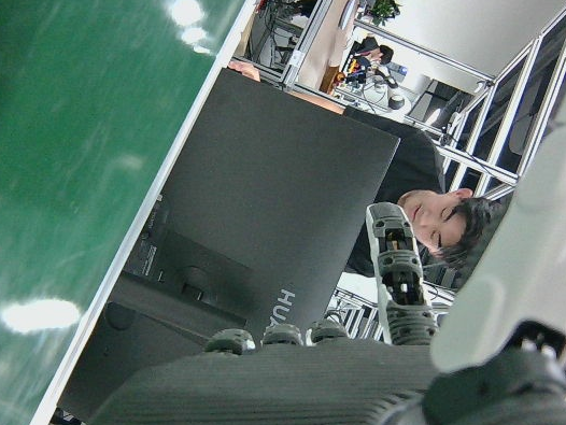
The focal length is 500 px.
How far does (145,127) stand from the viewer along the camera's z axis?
8.41 inches

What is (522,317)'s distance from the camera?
0.068 m

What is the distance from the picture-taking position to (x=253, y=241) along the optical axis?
61.2cm

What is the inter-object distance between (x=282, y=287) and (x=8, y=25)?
0.512 meters

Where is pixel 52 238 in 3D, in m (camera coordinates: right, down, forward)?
(-0.081, 0.009, 0.177)

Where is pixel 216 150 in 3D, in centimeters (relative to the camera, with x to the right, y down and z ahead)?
(-8.1, -7.6, 61.5)

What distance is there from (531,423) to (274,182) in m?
0.546

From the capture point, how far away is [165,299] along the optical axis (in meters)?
0.564

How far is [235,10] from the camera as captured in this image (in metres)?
0.259

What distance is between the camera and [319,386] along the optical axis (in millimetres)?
85

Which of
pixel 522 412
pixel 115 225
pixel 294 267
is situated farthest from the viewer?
pixel 294 267

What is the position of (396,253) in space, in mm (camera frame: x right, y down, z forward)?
(48, 17, 209)

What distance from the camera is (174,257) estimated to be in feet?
2.100

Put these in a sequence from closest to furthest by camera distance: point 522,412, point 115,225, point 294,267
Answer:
point 522,412
point 115,225
point 294,267

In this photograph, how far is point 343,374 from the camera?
88 mm

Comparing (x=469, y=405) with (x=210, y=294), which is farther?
(x=210, y=294)

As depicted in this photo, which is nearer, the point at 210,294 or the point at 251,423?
the point at 251,423

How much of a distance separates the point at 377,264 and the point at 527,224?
138mm

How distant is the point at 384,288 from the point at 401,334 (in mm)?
28

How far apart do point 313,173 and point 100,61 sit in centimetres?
43.9

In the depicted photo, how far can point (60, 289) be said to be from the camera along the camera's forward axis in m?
0.202

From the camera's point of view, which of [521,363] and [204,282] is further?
[204,282]
